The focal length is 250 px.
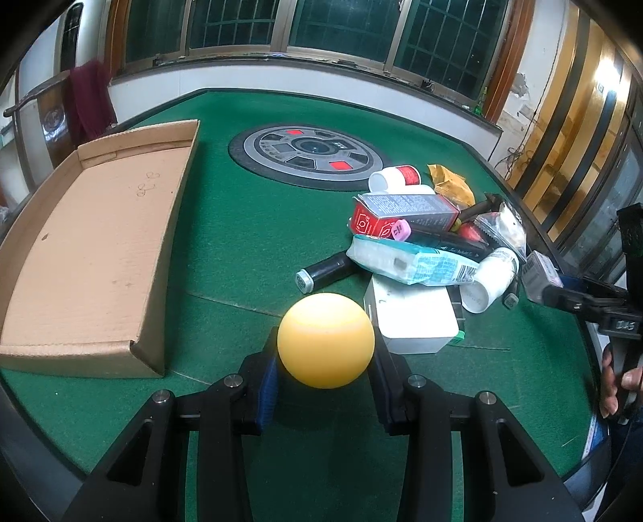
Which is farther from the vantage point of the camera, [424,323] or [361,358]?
[424,323]

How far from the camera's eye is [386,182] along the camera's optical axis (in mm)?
216

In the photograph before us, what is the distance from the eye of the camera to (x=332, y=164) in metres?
0.273

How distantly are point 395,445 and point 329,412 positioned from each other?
39mm

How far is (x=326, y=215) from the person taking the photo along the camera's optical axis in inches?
8.09

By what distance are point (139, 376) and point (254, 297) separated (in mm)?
82

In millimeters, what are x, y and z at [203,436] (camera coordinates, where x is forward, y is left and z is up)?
(51, 33, -46)

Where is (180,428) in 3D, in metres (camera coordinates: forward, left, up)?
(0.061, 0.049, -0.054)

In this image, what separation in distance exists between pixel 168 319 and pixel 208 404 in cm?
7.7

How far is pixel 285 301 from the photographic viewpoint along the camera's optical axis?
0.143m

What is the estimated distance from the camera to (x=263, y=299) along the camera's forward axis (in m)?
0.141

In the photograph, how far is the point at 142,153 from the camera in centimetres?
22.5

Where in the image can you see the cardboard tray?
(93,249)

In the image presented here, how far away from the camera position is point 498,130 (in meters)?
1.027

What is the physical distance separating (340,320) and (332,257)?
0.209 feet

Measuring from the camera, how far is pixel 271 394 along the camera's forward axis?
0.278ft

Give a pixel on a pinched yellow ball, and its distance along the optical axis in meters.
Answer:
(325, 339), 0.092 meters

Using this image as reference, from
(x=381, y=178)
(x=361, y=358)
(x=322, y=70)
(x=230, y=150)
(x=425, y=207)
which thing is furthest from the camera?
(x=322, y=70)

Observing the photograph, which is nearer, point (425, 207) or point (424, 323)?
point (424, 323)
